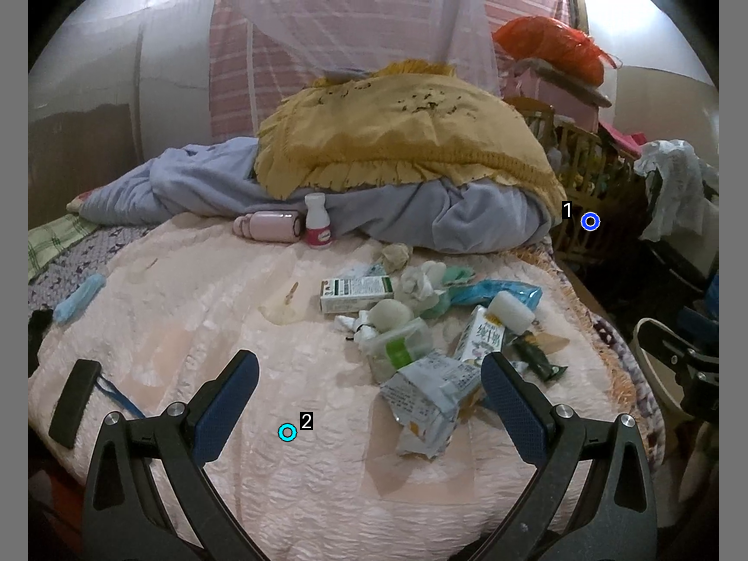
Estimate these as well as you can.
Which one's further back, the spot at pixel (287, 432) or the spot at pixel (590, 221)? Farther: the spot at pixel (590, 221)
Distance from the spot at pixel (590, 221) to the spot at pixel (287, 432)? Straight line: 138.9 centimetres.
